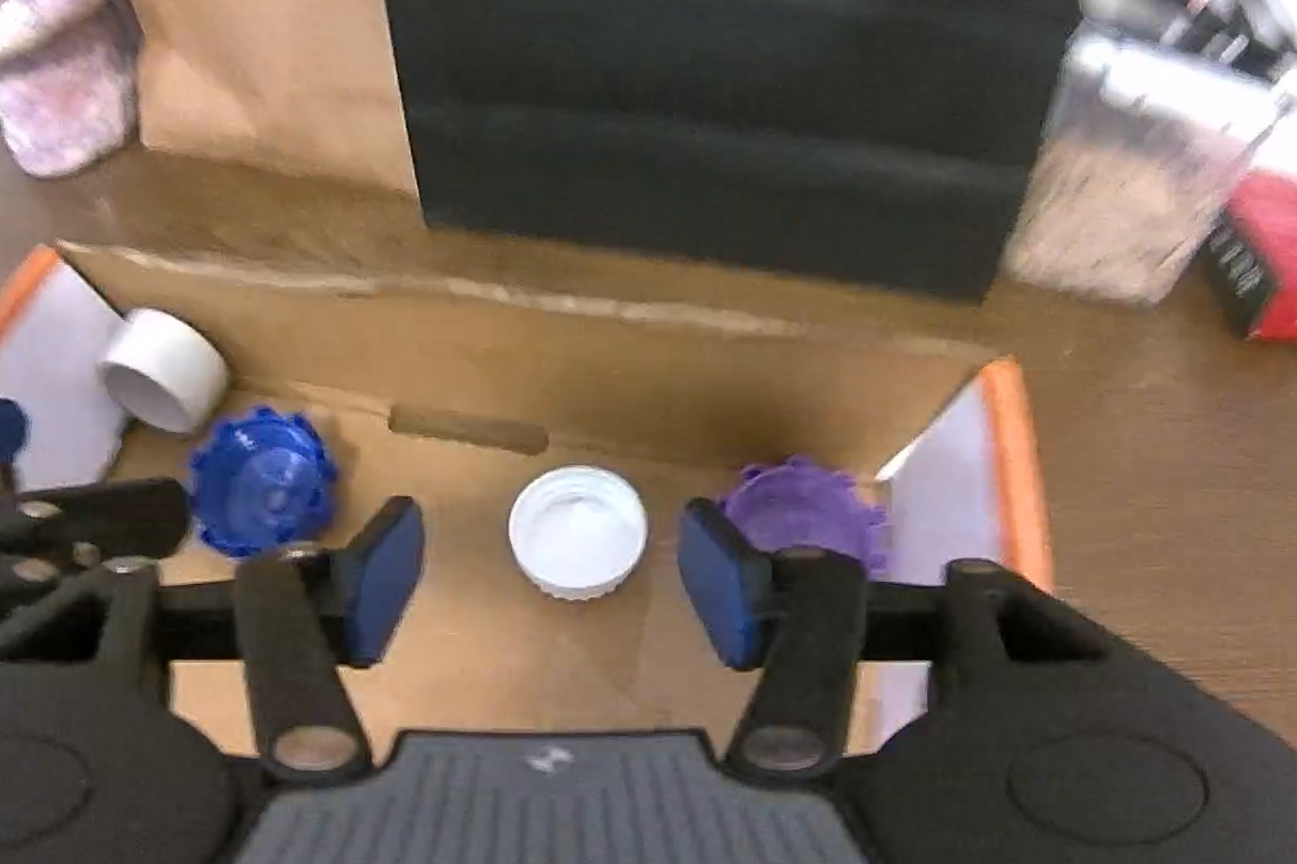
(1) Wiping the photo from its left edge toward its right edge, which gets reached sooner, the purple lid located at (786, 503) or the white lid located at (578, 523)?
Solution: the white lid
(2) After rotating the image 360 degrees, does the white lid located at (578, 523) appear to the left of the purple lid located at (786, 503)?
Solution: yes
